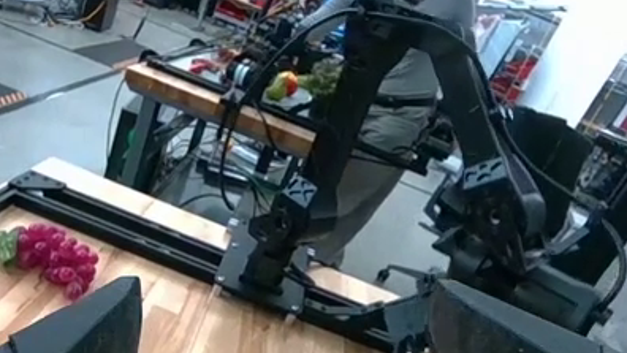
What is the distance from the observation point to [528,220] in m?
0.533

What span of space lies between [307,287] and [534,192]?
0.331m

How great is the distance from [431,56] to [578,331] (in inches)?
12.49

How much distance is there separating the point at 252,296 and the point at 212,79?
1358mm

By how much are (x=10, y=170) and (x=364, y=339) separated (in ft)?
7.651

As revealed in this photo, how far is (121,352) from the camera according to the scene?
0.086m

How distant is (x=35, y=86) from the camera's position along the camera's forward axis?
11.624 feet

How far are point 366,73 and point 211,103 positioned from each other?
3.697 feet

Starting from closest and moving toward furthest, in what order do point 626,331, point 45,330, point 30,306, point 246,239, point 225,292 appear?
point 45,330
point 30,306
point 225,292
point 246,239
point 626,331

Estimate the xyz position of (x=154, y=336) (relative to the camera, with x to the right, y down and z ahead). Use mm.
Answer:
(-180, 181, 551)

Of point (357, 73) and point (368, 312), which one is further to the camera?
point (368, 312)

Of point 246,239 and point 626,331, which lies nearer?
point 246,239

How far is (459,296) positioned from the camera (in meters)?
0.097

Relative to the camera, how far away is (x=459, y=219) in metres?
0.565

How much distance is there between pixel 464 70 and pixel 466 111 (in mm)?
44

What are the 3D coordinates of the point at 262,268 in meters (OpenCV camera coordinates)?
(-0.071, 0.125, 0.687)

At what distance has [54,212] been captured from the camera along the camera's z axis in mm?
671

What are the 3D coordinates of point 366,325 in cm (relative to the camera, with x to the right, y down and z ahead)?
(7.2, 20.7, 71.1)

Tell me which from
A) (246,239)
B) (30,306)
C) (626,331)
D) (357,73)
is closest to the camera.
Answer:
(30,306)

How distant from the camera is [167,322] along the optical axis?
0.582 m

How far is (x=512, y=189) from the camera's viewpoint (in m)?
0.536

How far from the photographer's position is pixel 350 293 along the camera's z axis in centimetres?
81.6
